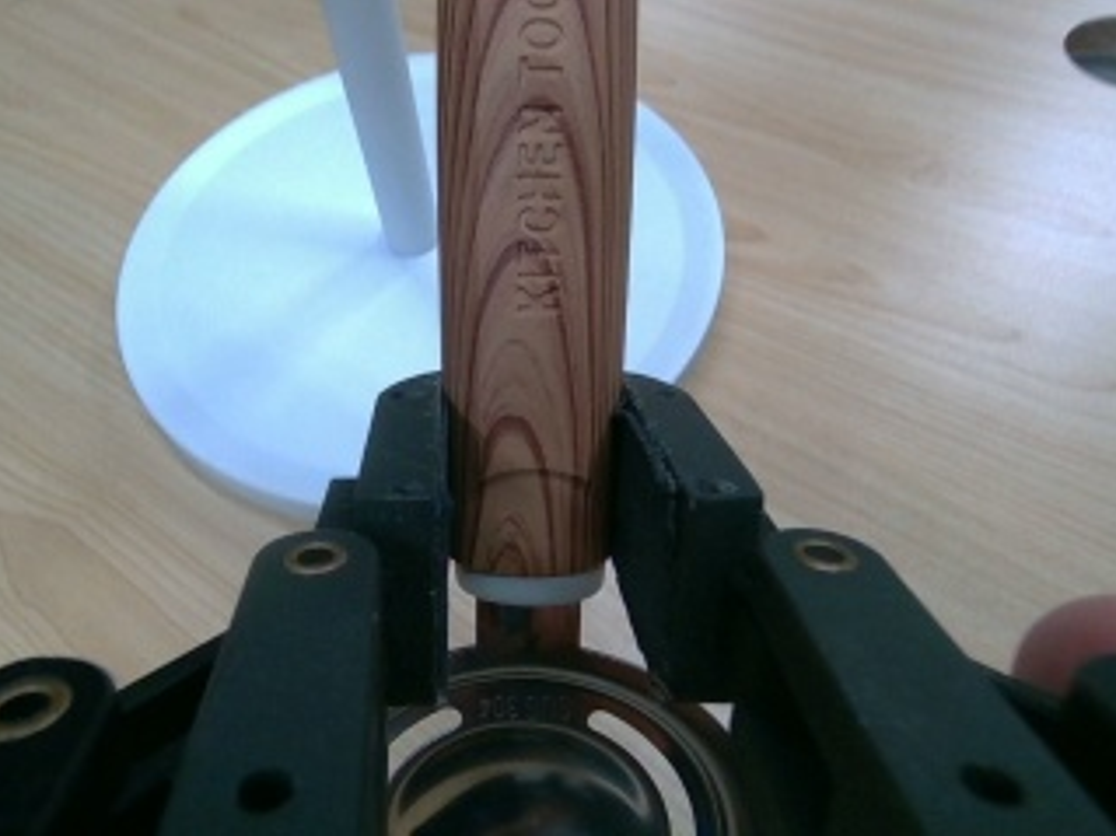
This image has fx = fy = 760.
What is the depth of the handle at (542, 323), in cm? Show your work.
True size: about 2.2 cm
Endpoints: (442, 323), (624, 323)
Size in the image = 624 - 442 = 182 px
Distance from the camera = focal length * true size / size in the image = 760 * 2.2 / 182 = 9.2 cm
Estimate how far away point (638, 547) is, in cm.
8.8
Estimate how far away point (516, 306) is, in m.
0.090
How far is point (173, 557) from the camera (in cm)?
22.1
